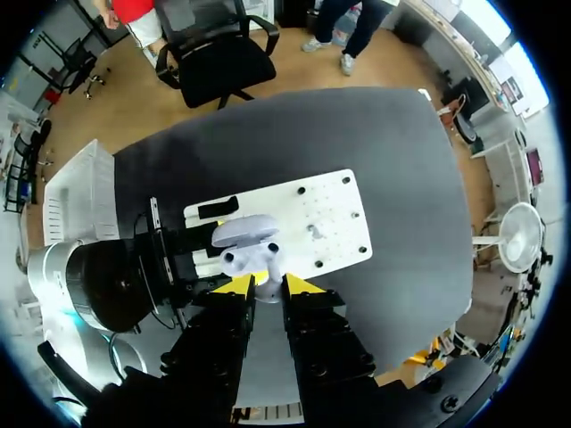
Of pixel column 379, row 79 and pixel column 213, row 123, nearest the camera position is pixel column 213, row 123.
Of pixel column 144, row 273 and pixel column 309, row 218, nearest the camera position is pixel column 144, row 273.
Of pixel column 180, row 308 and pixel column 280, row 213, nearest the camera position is pixel column 180, row 308.
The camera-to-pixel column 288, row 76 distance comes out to one hundred seventeen centimetres.
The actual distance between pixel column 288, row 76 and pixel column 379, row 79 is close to eighty-two centimetres.
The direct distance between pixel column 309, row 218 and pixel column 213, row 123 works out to twenty-five centimetres.
